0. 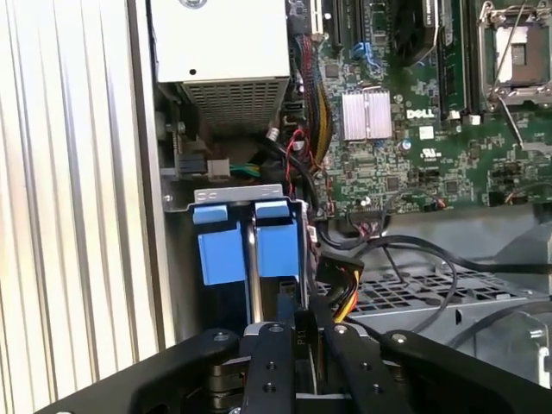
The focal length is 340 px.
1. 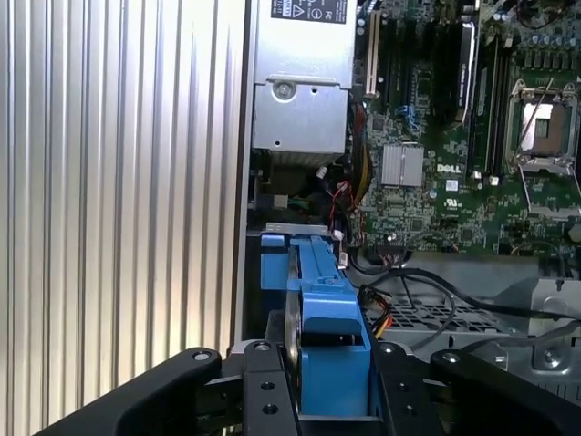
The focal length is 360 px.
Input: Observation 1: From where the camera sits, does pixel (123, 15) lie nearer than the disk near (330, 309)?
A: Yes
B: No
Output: B: No
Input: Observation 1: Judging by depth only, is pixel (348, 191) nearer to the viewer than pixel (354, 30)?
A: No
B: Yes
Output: A: No
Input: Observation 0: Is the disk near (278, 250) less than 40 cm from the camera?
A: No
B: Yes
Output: B: Yes
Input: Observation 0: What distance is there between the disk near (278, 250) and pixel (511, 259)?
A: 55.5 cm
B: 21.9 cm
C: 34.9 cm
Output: B: 21.9 cm
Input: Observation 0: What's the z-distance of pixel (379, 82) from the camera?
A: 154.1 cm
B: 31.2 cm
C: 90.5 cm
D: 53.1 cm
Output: B: 31.2 cm
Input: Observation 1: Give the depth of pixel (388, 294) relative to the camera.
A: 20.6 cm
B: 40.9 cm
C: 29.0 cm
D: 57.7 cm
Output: B: 40.9 cm
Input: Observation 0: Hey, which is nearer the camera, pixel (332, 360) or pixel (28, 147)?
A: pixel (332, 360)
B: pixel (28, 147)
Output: A: pixel (332, 360)
